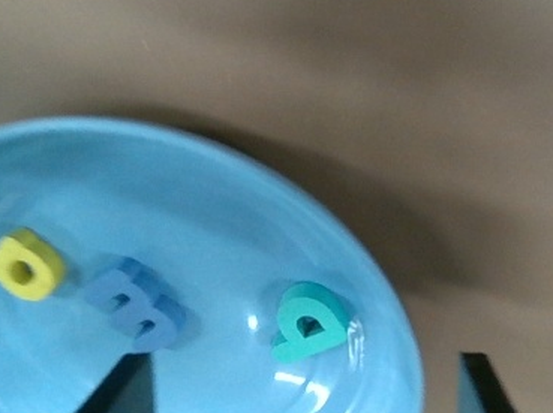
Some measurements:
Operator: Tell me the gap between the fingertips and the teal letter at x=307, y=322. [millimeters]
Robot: 49 mm
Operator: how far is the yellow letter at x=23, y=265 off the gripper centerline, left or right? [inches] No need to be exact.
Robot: left: 4 in
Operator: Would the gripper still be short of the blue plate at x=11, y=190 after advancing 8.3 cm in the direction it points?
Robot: no
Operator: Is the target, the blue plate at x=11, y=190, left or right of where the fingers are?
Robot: left
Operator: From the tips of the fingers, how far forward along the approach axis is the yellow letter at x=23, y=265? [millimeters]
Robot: 57 mm
